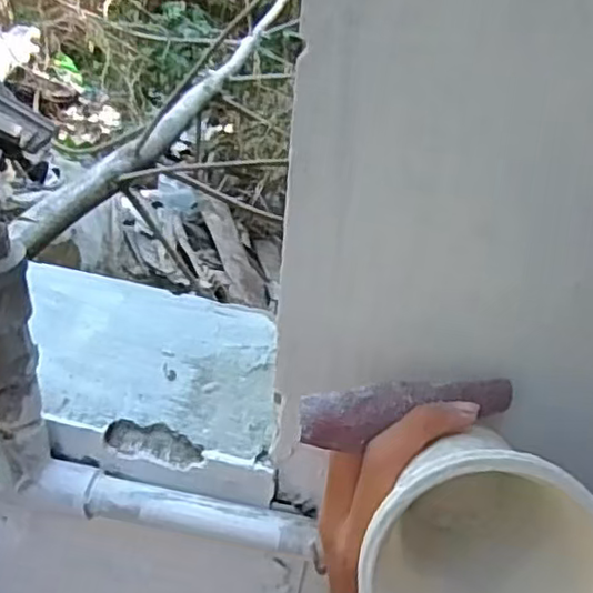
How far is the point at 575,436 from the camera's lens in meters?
0.347

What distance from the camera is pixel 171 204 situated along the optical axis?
2.194 m

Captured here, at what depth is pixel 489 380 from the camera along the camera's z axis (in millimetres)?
336

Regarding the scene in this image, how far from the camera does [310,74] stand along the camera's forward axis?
11.68 inches

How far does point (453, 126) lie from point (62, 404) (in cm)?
28.6

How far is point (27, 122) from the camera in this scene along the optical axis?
2358 millimetres

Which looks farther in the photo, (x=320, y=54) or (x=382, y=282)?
(x=382, y=282)

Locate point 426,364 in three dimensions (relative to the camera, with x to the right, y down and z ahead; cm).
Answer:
(6.3, 3.3, 35.4)

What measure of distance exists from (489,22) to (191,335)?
0.309m

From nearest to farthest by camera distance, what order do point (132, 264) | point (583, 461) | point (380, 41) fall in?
1. point (380, 41)
2. point (583, 461)
3. point (132, 264)

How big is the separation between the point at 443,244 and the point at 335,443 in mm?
99

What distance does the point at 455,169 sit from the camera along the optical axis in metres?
0.302

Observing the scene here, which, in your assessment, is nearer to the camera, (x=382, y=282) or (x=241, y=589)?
(x=382, y=282)

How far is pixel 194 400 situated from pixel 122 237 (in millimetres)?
1577

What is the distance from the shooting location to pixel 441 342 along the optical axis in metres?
0.346

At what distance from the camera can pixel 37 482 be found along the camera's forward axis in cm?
42.8

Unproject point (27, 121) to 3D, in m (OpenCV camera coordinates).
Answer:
(-0.864, -0.562, 2.367)

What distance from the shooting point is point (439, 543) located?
34.6 cm

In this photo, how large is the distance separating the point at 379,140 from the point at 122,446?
0.805 feet

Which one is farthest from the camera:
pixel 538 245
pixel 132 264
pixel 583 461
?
pixel 132 264

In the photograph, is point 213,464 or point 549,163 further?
point 213,464

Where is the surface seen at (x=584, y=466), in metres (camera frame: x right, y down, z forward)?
(0.139, 0.082, 0.351)

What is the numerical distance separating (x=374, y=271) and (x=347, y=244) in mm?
18
